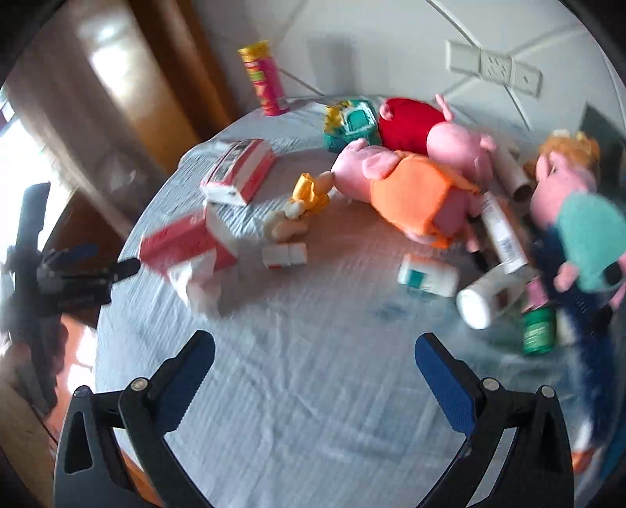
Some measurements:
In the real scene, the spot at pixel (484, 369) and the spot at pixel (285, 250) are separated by 25.6 cm, point to point.
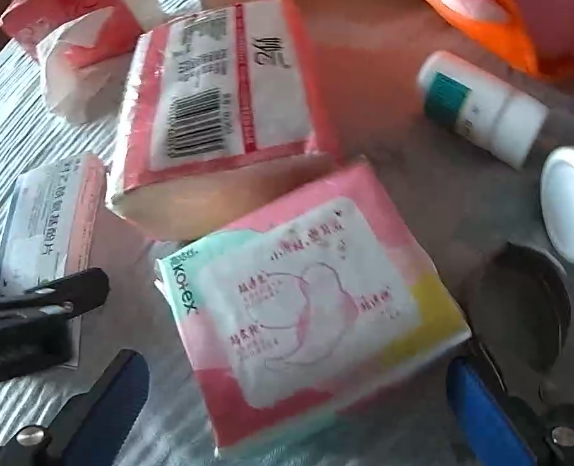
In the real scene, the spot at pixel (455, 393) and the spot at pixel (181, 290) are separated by 8.8 cm, point to point.
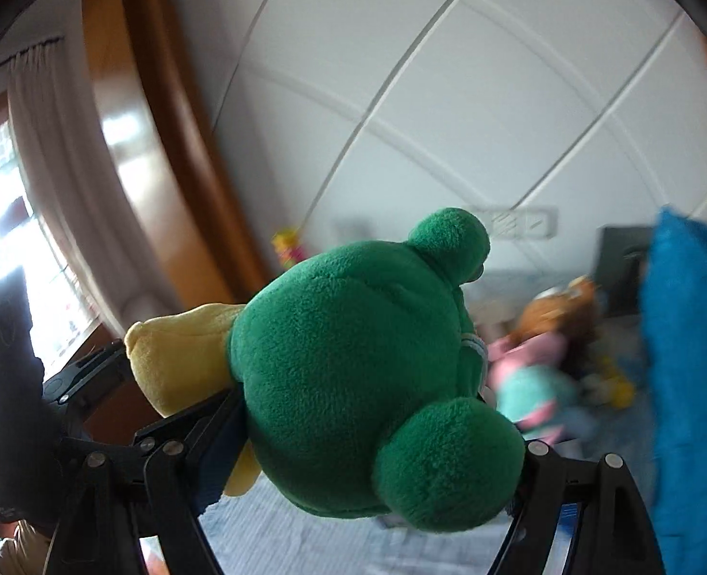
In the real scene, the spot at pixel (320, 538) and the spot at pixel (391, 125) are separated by 83.3 cm, point to point.
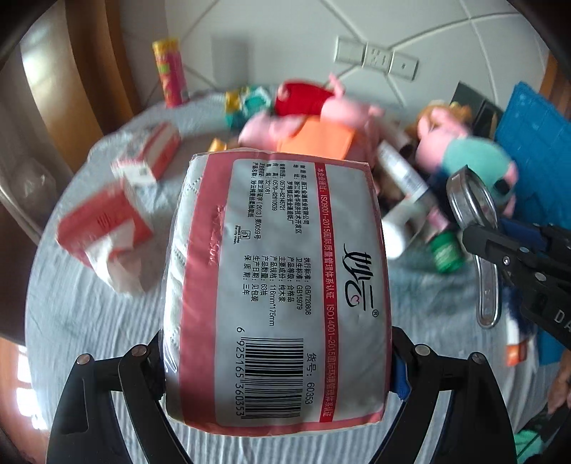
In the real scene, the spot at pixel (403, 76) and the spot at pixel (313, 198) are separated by 72.3 cm, point to point.
